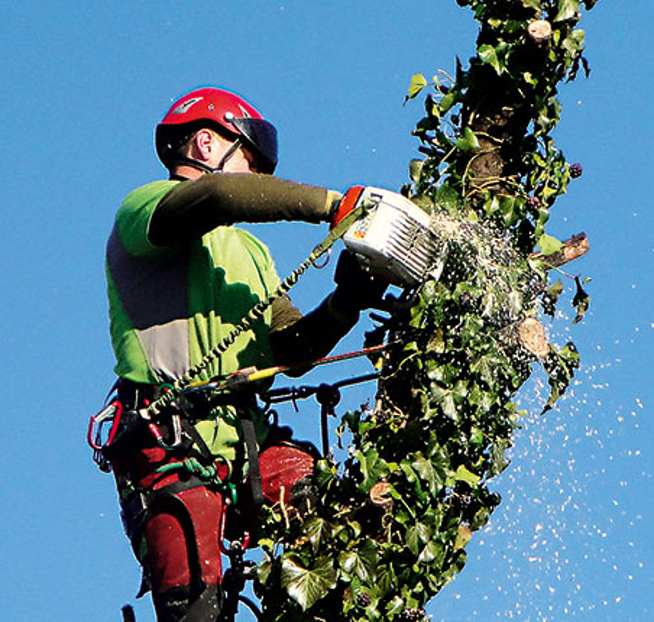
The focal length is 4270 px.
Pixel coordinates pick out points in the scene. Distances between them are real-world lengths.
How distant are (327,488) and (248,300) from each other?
1993 mm

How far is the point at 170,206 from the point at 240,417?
3.66 feet

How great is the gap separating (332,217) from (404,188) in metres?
0.33

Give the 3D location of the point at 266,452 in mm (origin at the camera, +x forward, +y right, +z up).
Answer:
(18641, -262, -616)

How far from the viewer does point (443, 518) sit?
16594 mm

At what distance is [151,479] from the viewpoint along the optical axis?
18132 millimetres

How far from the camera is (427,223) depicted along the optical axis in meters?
17.1

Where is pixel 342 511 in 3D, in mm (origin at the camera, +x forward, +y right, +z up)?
(16695, 59, -784)

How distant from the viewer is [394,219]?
17.0 m

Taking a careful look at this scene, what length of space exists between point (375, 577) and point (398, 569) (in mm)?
144

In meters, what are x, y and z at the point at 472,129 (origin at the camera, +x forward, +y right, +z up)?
(17.57, 0.60, 0.75)

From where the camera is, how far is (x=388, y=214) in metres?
17.0

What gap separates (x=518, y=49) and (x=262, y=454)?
2.32 metres

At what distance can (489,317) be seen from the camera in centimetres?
1701

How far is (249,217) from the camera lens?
1758cm

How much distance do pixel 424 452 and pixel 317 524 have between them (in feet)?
1.71

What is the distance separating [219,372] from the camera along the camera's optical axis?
18353 mm

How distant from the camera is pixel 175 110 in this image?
19.2 metres
